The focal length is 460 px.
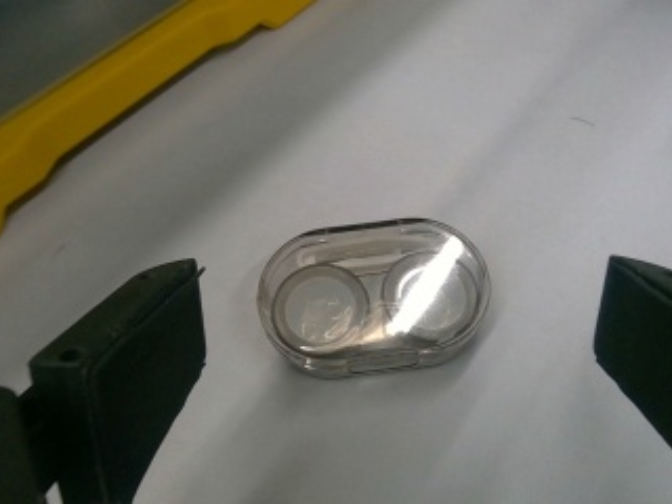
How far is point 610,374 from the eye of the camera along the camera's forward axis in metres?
0.089

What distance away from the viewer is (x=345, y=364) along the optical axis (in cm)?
11.8

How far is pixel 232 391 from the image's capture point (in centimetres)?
12.7

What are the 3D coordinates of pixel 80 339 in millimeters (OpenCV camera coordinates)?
(-36, 12, 65)

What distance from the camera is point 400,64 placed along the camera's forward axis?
190 millimetres

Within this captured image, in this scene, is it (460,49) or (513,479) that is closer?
(513,479)

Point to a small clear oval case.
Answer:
(374, 297)

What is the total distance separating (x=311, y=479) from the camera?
11.4 cm

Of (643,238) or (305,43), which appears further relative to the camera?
(305,43)

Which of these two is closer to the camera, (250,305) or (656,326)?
(656,326)

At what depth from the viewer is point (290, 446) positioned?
0.388 feet

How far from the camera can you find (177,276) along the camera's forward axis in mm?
85

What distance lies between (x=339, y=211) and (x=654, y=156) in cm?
11.4

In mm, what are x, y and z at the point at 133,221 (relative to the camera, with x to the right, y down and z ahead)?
(-70, -11, 158)

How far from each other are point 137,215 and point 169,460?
8.2cm

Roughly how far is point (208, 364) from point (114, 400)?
67mm

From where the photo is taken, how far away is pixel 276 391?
12.6cm

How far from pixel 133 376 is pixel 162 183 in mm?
111
